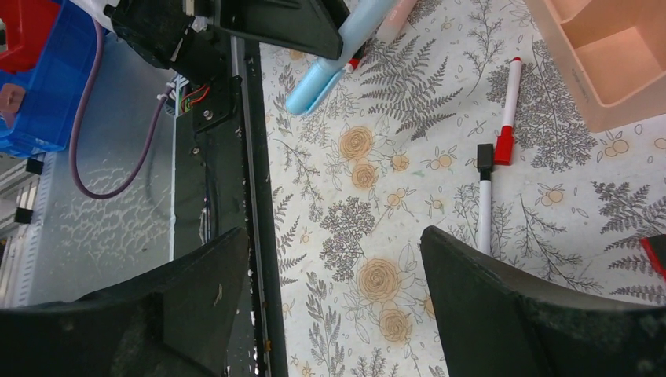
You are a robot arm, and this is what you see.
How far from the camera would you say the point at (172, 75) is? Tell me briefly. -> Seen from the camera, the point at (172, 75) lies at a depth of 0.572 m.
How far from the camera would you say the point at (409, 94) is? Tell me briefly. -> Seen from the camera, the point at (409, 94) lies at a depth of 0.359 m.
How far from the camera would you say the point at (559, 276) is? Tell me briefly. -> Seen from the camera, the point at (559, 276) lies at a depth of 0.255 m.
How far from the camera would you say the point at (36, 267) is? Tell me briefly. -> Seen from the camera, the point at (36, 267) lies at a depth of 0.582 m.
